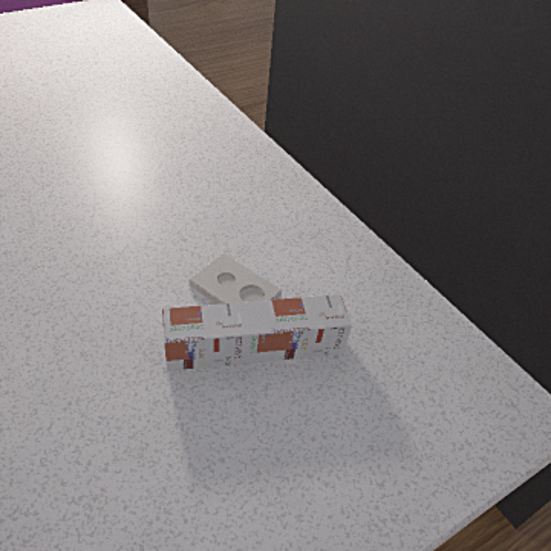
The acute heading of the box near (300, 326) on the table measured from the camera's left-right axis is 11 degrees.
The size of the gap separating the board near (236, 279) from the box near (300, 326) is 0.4 centimetres.
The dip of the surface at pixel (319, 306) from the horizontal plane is 0 degrees.
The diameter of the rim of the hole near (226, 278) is 1.6 centimetres.
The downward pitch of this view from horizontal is 46 degrees.
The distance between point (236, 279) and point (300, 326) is 9.3 centimetres.
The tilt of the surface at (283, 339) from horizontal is 88 degrees.
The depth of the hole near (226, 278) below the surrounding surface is 0.4 centimetres.
